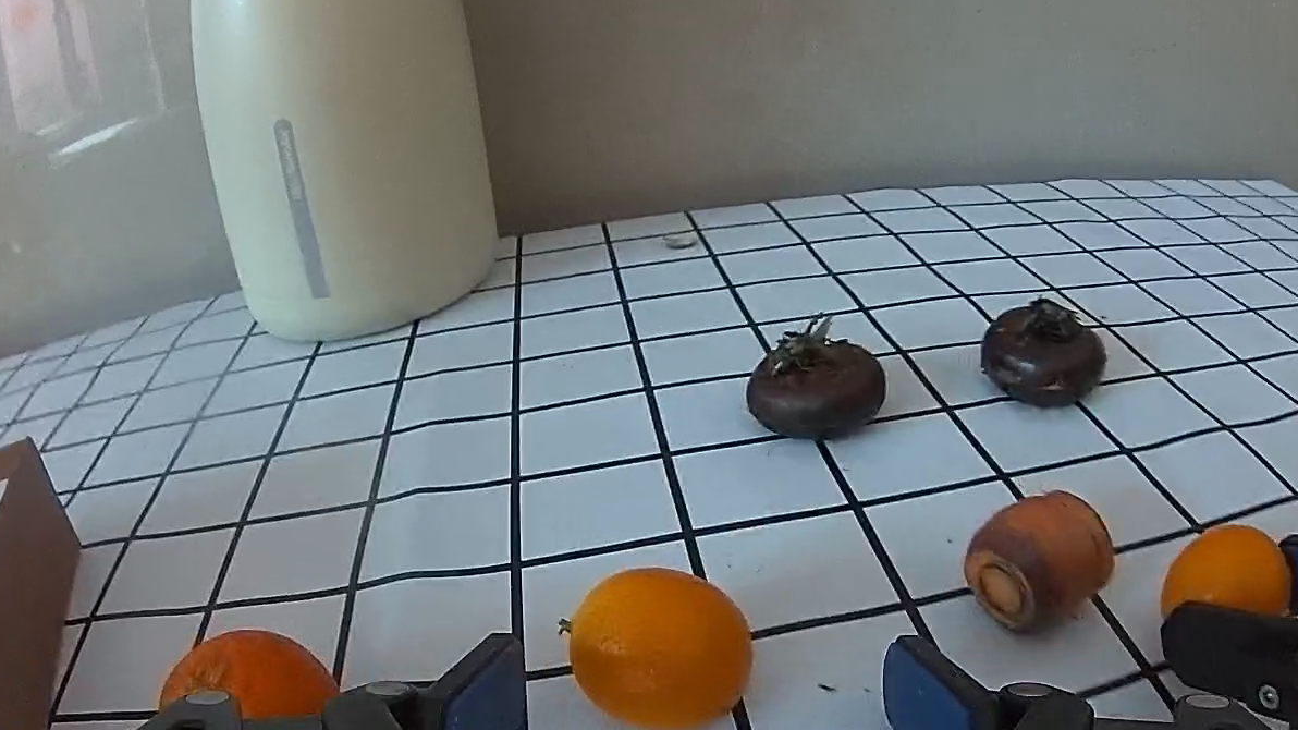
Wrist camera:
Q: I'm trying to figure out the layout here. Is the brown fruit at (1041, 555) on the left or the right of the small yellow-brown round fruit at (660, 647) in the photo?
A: right
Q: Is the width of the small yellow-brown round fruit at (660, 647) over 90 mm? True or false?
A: false
